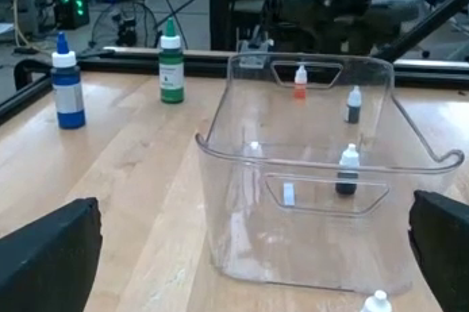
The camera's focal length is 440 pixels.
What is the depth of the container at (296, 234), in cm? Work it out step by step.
Real size ≈ 14.3 cm
Edges: (201, 158), (448, 184)
Apparent size = √((448 − 201)² + (184 − 158)²) = 248 px
Distance = focal length × real size ÷ apparent size = 440 × 14.3 ÷ 248 = 25.4 cm
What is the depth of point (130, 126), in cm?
55.1
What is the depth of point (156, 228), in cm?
36.5
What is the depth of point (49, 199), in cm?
40.4
